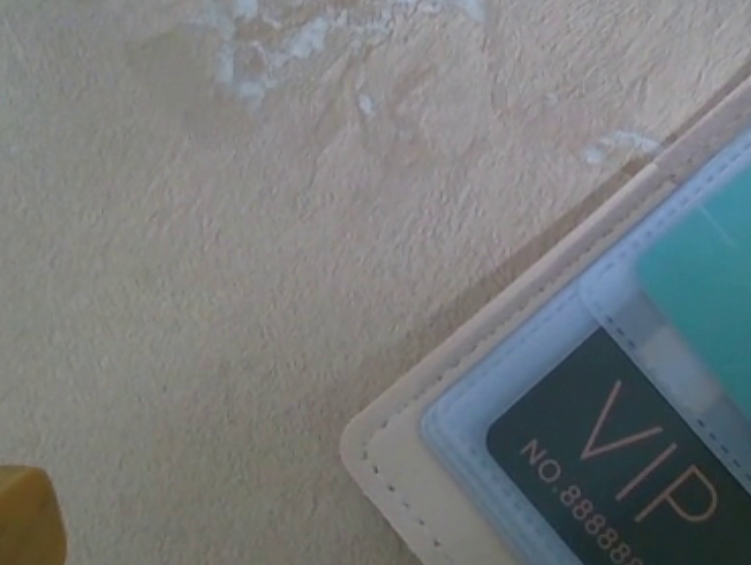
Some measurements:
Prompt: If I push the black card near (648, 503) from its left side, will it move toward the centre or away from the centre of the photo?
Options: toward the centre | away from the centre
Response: away from the centre

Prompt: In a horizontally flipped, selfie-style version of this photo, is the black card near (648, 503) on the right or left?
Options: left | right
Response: left

